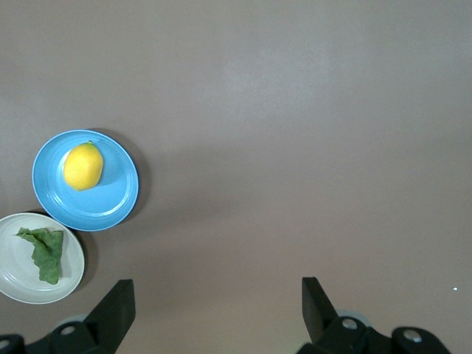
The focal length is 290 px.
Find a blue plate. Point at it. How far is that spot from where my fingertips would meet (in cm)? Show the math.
Where the fingertips would meet: at (218, 282), depth ≈ 16.4 cm
Blue plate: at (97, 208), depth ≈ 56.8 cm
Ahead = object depth - fingertip depth = 56.8 - 16.4 = 40.4 cm
Right of the fingertips ≈ -26.9 cm
Down from the fingertips ≈ 0.1 cm
Straight-line distance = √(ahead² + right² + down²) = √(40.4² + (-26.9)² + 0.1²) = 48.5 cm
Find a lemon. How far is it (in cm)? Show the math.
Position in the image: (84, 160)
Edges: (73, 148), (92, 186)
Apparent size = √((92 - 73)² + (186 - 148)²) = 42 px
Actual size ≈ 7.5 cm
Depth = focal length · actual size / apparent size = 290 · 7.5 / 42 = 51.8 cm
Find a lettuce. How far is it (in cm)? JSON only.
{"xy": [46, 241], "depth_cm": 57.3}
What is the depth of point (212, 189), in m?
0.57
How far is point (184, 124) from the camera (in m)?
0.55
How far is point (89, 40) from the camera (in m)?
0.51
